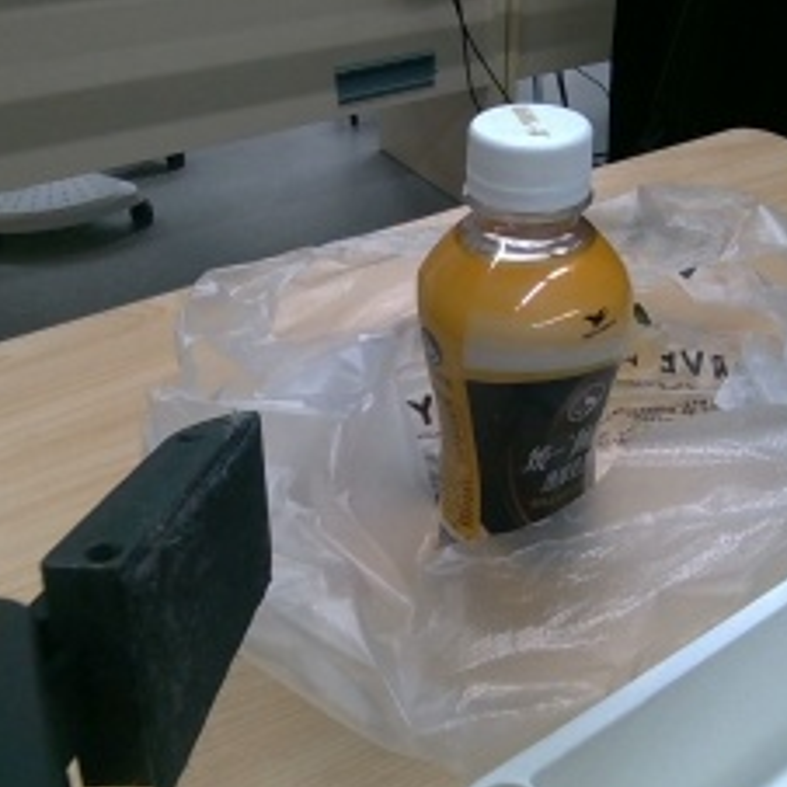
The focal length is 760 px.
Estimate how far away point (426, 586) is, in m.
0.18
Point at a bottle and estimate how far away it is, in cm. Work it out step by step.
Position in the image: (520, 276)
Edge pixels: (424, 329), (632, 306)
Size in pixels = sqrt((632 - 424)^2 + (329 - 306)^2) = 209 px
Actual size ≈ 5.4 cm
Distance = focal length * actual size / size in pixels = 760 * 5.4 / 209 = 19.6 cm
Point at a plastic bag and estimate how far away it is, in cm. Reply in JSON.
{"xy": [454, 645], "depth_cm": 16.8}
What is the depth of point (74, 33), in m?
1.16
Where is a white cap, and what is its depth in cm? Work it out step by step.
Position in the image: (527, 137)
Edge pixels: (468, 158), (590, 158)
Size in pixels = 590 - 468 = 122 px
Actual size ≈ 2.8 cm
Distance = focal length * actual size / size in pixels = 760 * 2.8 / 122 = 17.4 cm
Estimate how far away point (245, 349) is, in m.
0.26
